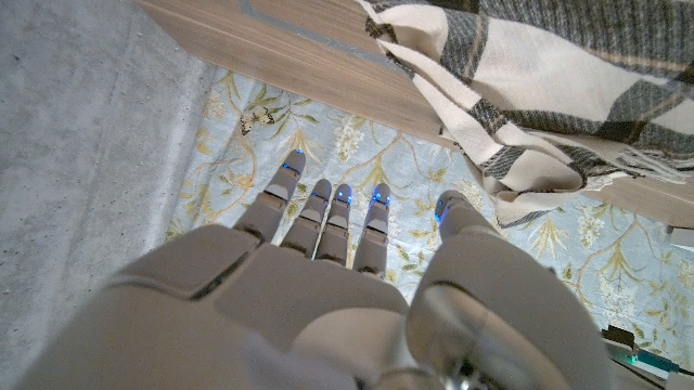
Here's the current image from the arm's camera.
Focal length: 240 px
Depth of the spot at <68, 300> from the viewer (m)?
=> 0.433 m.
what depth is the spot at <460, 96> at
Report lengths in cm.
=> 27.1 cm.
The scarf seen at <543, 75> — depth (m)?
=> 0.220 m.
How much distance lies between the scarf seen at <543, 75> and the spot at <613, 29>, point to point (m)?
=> 0.073 m.
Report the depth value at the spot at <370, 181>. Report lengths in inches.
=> 23.8 in.
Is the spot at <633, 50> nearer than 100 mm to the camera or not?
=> No.
